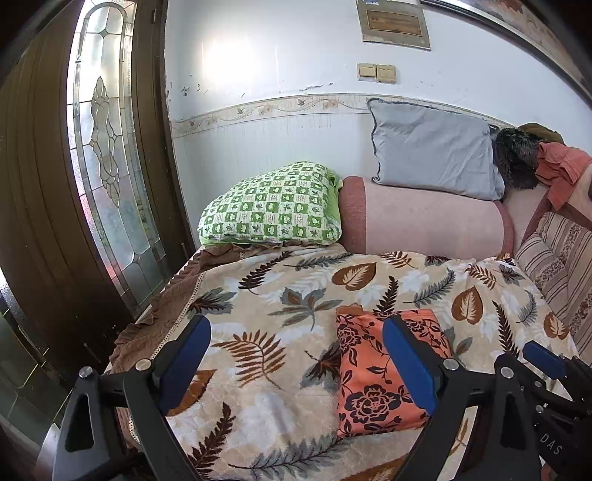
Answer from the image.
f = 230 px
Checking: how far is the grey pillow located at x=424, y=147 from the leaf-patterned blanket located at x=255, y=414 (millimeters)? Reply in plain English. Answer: Straight-line distance, the grey pillow located at x=424, y=147 to the leaf-patterned blanket located at x=255, y=414: 1005 millimeters.
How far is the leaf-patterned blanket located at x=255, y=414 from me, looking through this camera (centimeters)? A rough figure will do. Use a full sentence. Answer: Measured from the camera, the leaf-patterned blanket located at x=255, y=414 is 31 centimeters away.
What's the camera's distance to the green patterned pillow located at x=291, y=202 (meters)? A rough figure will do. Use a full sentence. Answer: The camera is separated from the green patterned pillow located at x=291, y=202 by 0.75 meters.
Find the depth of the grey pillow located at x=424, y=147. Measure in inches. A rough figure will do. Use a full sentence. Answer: The grey pillow located at x=424, y=147 has a depth from the camera of 29 inches.
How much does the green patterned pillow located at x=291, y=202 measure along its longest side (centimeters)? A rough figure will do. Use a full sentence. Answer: End to end, the green patterned pillow located at x=291, y=202 spans about 50 centimeters.
